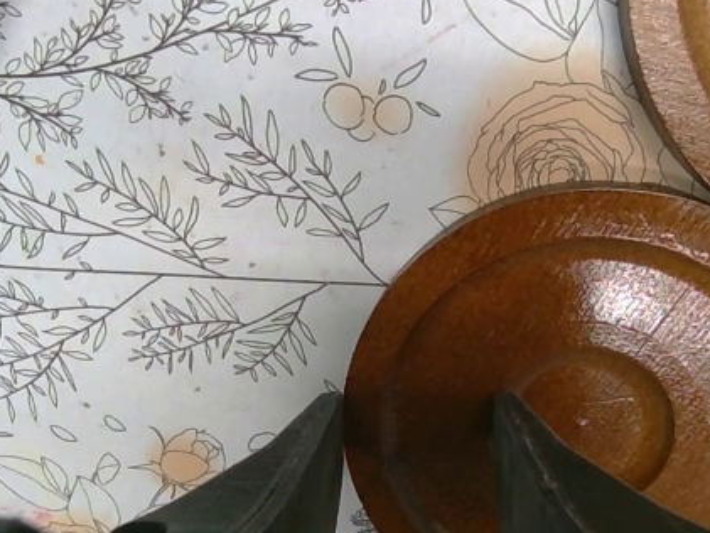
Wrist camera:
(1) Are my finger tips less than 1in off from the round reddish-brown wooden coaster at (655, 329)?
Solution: no
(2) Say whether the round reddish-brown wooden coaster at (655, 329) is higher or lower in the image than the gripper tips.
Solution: higher
